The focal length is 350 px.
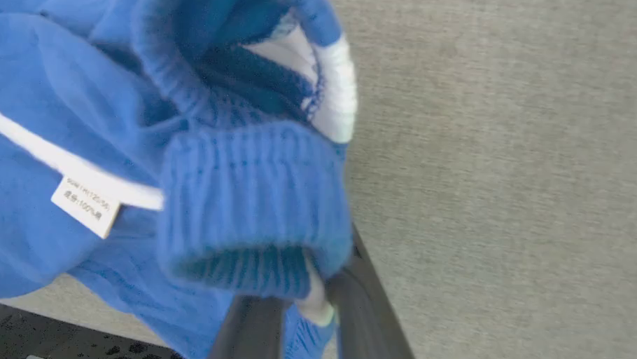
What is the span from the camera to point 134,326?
175 millimetres

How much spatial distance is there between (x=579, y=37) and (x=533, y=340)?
0.128 metres

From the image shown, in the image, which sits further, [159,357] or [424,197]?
[159,357]

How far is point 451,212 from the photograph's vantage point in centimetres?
14.4

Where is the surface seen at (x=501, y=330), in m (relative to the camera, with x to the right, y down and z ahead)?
(0.080, 0.066, 0.154)

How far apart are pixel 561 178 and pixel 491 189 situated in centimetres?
2.7

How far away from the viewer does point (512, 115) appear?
0.134 meters

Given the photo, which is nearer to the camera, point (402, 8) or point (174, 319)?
point (402, 8)

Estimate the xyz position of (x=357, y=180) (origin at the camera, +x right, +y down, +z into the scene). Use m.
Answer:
(0.016, 0.000, 0.144)

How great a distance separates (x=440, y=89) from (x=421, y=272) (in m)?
0.077

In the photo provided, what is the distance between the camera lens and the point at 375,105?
5.38 inches

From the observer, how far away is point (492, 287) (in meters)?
0.150

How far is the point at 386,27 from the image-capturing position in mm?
131

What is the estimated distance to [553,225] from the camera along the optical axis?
14.1 cm

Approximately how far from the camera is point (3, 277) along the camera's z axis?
14.5 cm

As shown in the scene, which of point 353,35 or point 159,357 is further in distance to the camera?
point 159,357

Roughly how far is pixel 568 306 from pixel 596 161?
6.2 cm

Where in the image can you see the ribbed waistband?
[253, 203]
